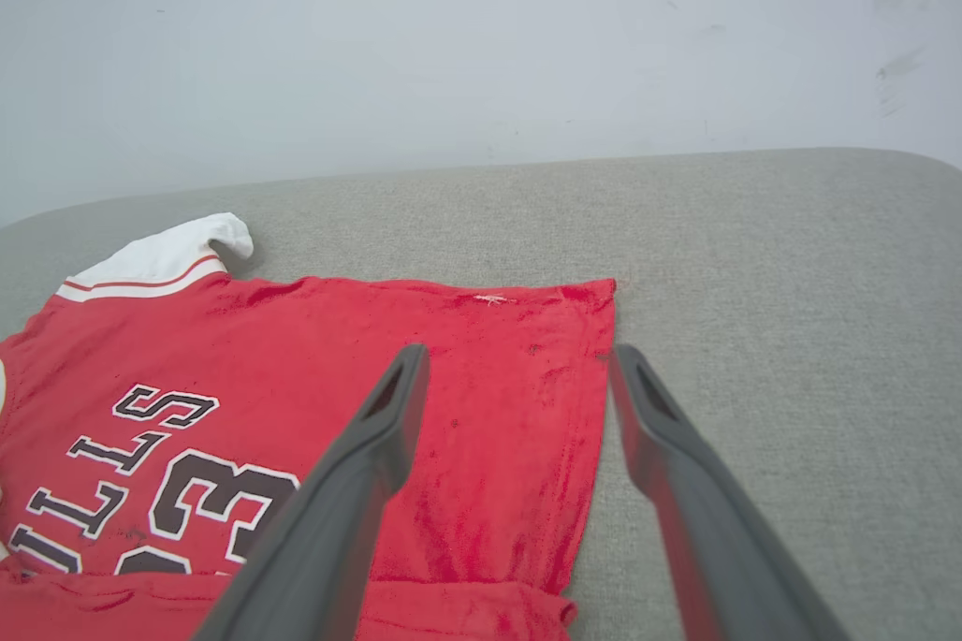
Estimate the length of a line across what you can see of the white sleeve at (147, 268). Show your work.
Real size ≈ 15.4 cm
Edges: (66, 298), (248, 232)
Size in pixels = sqrt((248 - 66)^2 + (298 - 232)^2) = 194 px
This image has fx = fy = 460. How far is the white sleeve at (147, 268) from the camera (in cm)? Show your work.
Distance = focal length * real size / size in pixels = 460 * 15.4 / 194 = 36.5 cm
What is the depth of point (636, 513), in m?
0.20
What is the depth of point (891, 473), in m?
0.20
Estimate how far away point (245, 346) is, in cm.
29.4
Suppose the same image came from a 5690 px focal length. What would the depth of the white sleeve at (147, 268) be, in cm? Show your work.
Distance = focal length * real size / size in pixels = 5690 * 15.4 / 194 = 451.7 cm
